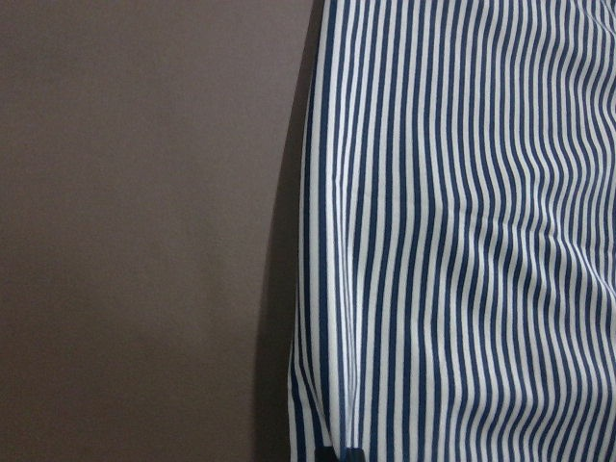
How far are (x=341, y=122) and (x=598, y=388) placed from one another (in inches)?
7.11

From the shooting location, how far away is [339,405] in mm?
144

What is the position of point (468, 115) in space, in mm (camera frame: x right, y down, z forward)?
(79, -58, 222)

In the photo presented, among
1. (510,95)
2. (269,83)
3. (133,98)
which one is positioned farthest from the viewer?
(510,95)

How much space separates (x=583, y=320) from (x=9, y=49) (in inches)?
10.93

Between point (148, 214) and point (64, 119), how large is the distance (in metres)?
0.044

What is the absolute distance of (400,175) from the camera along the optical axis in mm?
201

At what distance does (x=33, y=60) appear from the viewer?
0.159 metres

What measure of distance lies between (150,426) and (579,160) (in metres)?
0.243

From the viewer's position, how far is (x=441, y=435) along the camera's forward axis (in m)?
0.183

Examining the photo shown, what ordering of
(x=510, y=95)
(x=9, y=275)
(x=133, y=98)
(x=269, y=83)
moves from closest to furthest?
(x=9, y=275) < (x=133, y=98) < (x=269, y=83) < (x=510, y=95)

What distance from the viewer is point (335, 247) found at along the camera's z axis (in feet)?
0.555

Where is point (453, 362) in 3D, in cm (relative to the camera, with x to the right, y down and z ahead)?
(6.2, 5.5, 19.1)

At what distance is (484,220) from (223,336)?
0.131 meters

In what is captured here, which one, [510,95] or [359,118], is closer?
[359,118]

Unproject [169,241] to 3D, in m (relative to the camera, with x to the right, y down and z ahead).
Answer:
(-0.051, 0.003, 0.166)

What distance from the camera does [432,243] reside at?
0.652ft

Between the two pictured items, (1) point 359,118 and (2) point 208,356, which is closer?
(2) point 208,356

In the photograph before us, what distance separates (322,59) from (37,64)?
0.112 metres

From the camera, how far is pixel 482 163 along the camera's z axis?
0.220 meters

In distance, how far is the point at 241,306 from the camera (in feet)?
0.564

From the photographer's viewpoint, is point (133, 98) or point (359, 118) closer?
point (133, 98)

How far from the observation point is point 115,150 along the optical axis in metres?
0.165
